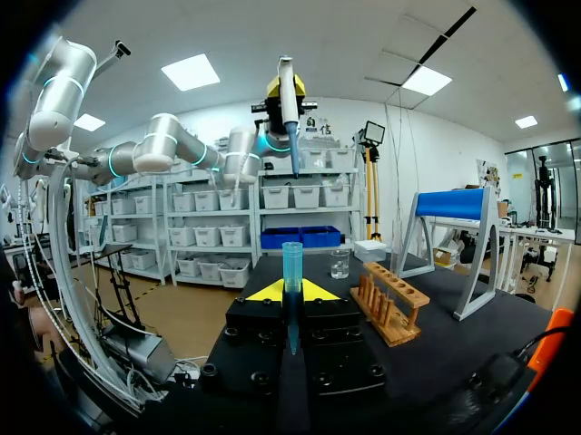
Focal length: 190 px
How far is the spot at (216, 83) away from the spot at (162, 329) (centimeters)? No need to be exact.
285 cm
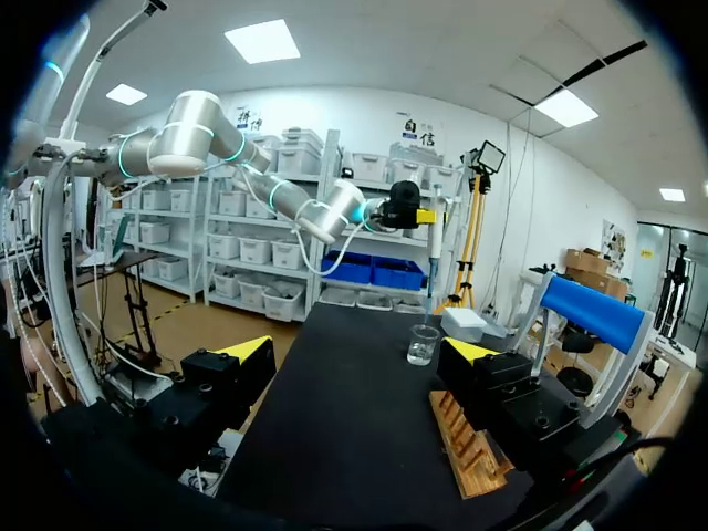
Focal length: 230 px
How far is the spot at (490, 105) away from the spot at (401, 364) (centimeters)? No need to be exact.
284 cm
